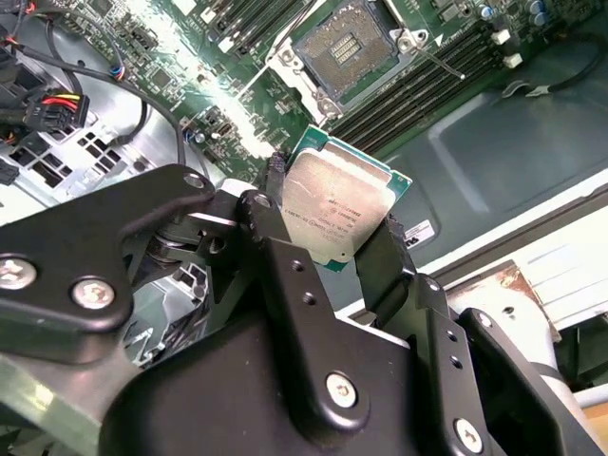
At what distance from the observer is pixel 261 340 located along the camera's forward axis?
0.074 meters

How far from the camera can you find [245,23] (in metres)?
0.261

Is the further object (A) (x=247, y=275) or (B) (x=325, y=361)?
(A) (x=247, y=275)

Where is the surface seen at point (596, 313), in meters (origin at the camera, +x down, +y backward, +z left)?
(0.110, -0.464, -0.366)

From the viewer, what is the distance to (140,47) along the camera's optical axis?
27.4 cm

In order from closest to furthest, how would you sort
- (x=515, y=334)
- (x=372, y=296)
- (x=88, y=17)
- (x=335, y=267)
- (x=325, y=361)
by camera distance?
(x=325, y=361) < (x=372, y=296) < (x=335, y=267) < (x=88, y=17) < (x=515, y=334)

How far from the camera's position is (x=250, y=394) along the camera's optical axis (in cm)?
6.2

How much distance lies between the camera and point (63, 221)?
7.1 centimetres

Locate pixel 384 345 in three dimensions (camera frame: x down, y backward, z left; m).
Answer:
(0.029, -0.090, -0.020)

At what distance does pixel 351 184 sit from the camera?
142 mm

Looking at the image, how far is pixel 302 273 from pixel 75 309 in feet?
0.151

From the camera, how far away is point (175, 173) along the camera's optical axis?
0.105 metres

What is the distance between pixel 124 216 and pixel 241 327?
0.115 feet

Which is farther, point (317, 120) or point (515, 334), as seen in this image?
point (515, 334)

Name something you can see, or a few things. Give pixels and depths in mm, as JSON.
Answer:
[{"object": "cpu", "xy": [334, 217], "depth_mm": 149}]

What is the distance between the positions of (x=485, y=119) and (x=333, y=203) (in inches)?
7.33

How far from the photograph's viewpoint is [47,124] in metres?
0.218

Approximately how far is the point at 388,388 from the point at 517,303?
1.336 ft
